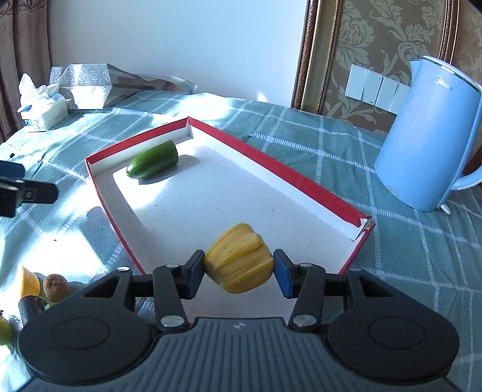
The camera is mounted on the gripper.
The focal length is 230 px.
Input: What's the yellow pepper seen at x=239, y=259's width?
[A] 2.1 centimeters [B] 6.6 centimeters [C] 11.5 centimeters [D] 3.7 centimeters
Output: D
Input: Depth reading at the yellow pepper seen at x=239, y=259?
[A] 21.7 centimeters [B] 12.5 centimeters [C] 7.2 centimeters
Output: B
